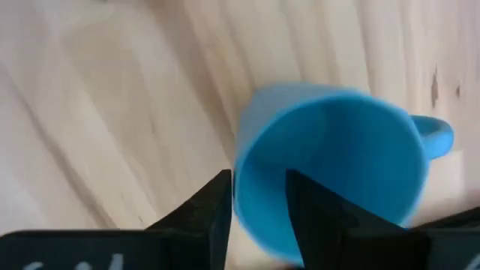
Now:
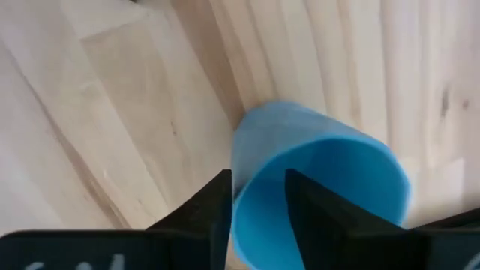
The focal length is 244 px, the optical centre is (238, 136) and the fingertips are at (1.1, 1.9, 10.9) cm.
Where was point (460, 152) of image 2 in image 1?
[457, 144]
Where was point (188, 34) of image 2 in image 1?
[161, 28]
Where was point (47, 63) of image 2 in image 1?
[28, 62]
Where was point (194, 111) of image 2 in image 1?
[173, 107]
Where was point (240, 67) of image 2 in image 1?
[214, 58]
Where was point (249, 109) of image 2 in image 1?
[227, 101]
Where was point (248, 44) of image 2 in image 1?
[221, 35]
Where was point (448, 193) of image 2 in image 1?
[446, 190]
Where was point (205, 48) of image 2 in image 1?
[178, 42]
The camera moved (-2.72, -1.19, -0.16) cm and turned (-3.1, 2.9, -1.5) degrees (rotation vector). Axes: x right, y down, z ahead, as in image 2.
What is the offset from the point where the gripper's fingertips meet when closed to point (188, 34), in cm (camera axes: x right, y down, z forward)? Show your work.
Match in image 1: (161, 28)
Lens distortion: small
With the camera's turn undone = (161, 28) rotated by (3.1, -2.9, 1.5) degrees = (148, 7)
Disparity in x = 148 − 188 = -40 px
Pixels from centre = 148 − 238 = -90 px
Depth = (focal length × move right − pixels from centre × move ahead) ÷ disparity = (244 × (-2.72) − (-90) × (-0.16)) ÷ (-40) = (-663.68 − 14.4) ÷ (-40) = -678.08 ÷ (-40) = 17.0 cm
Right of the camera = (x − centre x) × depth ÷ focal length = (188 − 238) × 17.0 ÷ 244 = -3.5 cm
Down from the camera = (y − centre y) × depth ÷ focal length = (34 − 136) × 17.0 ÷ 244 = -7.1 cm
From the fingertips = (right, down, depth) − fingertips = (-3.5, -7.1, 17.0) − (1.1, 1.9, 10.9) = (-4.6, -9.0, 6.1) cm
Would the fingertips close on that exact spot? no
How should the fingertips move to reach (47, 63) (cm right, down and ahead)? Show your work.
Match in image 1: (28, 62)
Lens distortion: small
With the camera's turn undone = (28, 62) rotated by (3.1, -2.9, 1.5) degrees = (3, 37)
Disparity in x = 3 − 47 = -44 px
Pixels from centre = 3 − 238 = -235 px
Depth = (focal length × move right − pixels from centre × move ahead) ÷ disparity = (244 × (-2.72) − (-235) × (-0.16)) ÷ (-44) = (-663.68 − 37.6) ÷ (-44) = -701.28 ÷ (-44) = 15.9 cm
Right of the camera ≈ -12.6 cm
Down from the camera ≈ -4.9 cm
From the fingertips = (right, down, depth) − fingertips = (-12.6, -4.9, 15.9) − (1.1, 1.9, 10.9) = (-13.7, -6.8, 5.0) cm
Would the fingertips close on that exact spot? no
